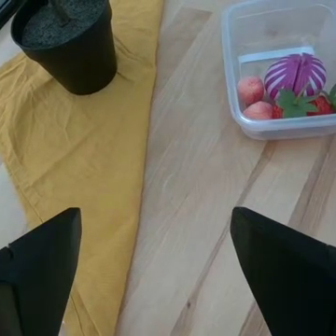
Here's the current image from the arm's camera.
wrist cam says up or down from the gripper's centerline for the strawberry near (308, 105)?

up

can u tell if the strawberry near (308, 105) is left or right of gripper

right

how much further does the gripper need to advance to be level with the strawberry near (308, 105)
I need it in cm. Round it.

18cm

